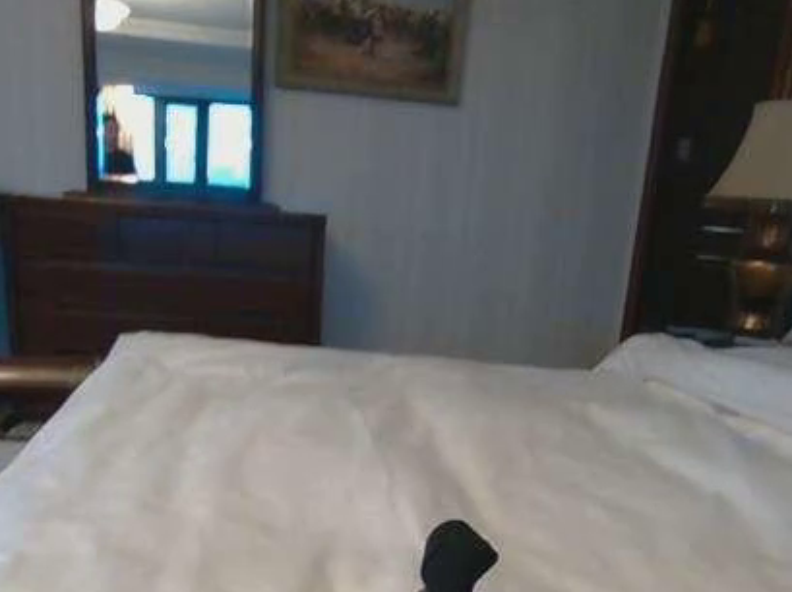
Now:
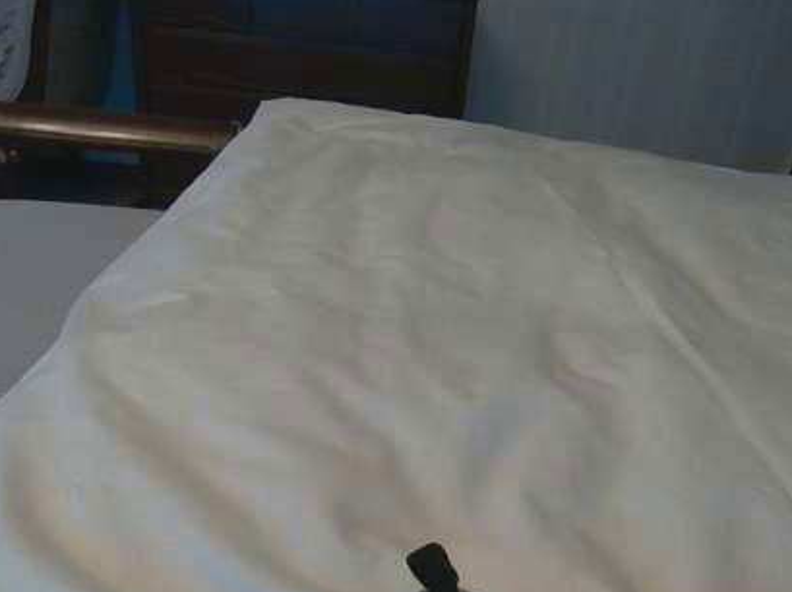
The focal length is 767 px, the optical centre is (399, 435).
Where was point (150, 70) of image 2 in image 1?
[22, 298]
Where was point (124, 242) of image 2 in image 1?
out of view
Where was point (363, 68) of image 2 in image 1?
[225, 287]
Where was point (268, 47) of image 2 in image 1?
[136, 273]
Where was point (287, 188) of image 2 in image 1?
[123, 433]
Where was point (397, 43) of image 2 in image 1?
[256, 265]
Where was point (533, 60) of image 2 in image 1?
[382, 271]
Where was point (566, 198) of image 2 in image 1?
[369, 423]
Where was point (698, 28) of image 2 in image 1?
[520, 239]
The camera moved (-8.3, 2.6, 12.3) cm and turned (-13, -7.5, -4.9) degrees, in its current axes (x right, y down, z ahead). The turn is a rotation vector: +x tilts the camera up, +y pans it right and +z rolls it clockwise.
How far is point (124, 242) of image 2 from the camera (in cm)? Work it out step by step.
In image 1: out of view, so can't triangulate
Estimated depth ≈ 114.9 cm
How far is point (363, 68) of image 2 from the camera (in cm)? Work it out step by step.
In image 1: (225, 287)
Lens distortion: small
Without the rotation = (225, 287) rotated by (13, 7.5, 4.9) degrees = (341, 89)
Parallax in x = 341 - 363 = -22 px
Pixels from centre = 341 - 399 = -58 px
Depth = (focal length * move right - pixels from centre * move ahead) / parallax = (767 * (-8.3) - (-58) * 12.3) / (-22) = (-6366.1 - (-713.4)) / (-22) = -5652.7 / (-22) = 256.9 cm
